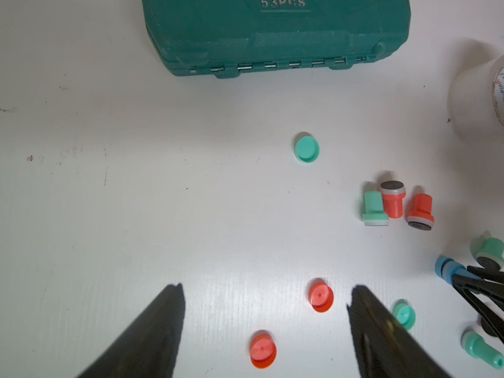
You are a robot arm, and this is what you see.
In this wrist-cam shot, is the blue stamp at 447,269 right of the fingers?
Yep

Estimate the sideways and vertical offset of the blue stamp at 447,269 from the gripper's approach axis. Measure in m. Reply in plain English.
You'd move 0.213 m to the right and 0.148 m down.

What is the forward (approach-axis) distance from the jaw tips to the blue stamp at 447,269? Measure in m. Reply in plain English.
I'd say 0.138 m.

